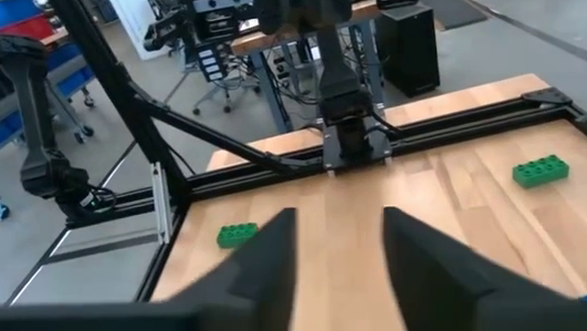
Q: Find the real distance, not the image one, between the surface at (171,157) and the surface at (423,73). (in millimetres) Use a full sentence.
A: The Euclidean distance from the surface at (171,157) to the surface at (423,73) measures 2117 millimetres.
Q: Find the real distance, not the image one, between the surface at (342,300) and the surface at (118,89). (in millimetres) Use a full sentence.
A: The Euclidean distance from the surface at (342,300) to the surface at (118,89) measures 483 millimetres.
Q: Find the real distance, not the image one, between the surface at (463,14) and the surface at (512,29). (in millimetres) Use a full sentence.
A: The Euclidean distance from the surface at (463,14) to the surface at (512,29) measures 674 millimetres.
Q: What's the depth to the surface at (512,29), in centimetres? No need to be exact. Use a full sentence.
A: The surface at (512,29) is at a depth of 287 centimetres.
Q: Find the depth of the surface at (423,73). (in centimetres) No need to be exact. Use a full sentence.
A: Relative to the camera, the surface at (423,73) sits at a depth of 238 centimetres.
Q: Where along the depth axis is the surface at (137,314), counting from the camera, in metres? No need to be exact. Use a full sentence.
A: Along the camera's viewing axis, the surface at (137,314) is 0.03 metres out.
